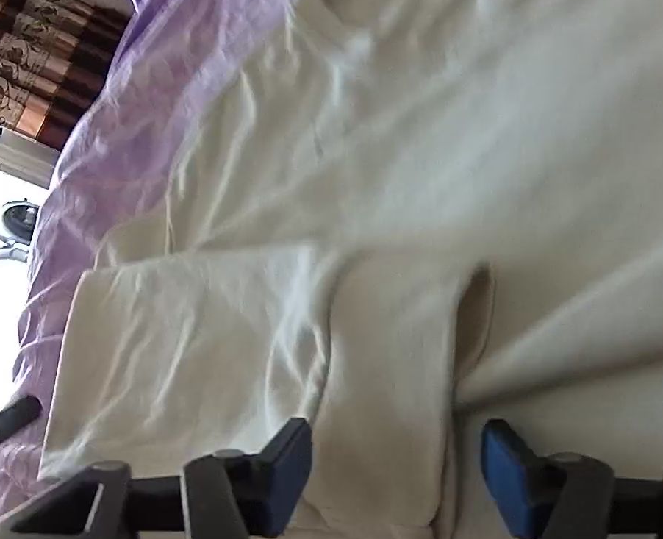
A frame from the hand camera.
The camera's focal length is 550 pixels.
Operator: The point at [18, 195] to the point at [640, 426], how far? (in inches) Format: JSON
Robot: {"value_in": 90.9}
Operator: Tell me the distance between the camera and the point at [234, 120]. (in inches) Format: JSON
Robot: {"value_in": 14.2}
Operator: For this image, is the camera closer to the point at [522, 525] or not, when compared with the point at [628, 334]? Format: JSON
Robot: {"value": true}
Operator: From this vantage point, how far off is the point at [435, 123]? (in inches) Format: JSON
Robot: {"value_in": 9.0}
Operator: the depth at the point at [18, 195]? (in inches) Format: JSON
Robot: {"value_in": 76.9}
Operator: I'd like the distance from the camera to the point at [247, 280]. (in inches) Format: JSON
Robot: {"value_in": 10.8}
